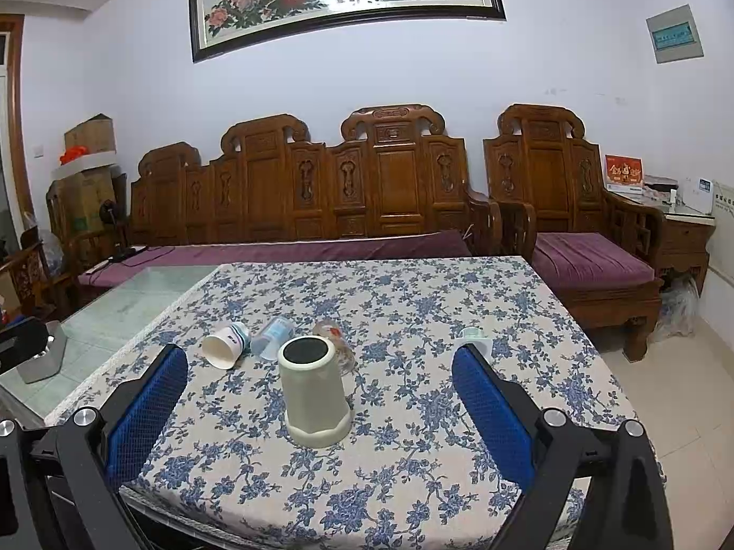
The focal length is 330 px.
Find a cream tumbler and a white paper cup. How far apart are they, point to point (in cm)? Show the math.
Cream tumbler: pixel (314, 394), depth: about 35.4 cm
White paper cup: pixel (222, 346), depth: about 55.0 cm
Gap in the image plane: about 16.7 cm
Depth gap = 55.0 - 35.4 = 19.6 cm
Straight-line distance = sqrt(gap in the image plane^2 + depth gap^2) = sqrt(16.7^2 + 19.6^2) = 25.7 cm
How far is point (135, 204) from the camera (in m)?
2.018
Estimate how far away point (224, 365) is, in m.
0.559
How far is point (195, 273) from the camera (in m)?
1.079
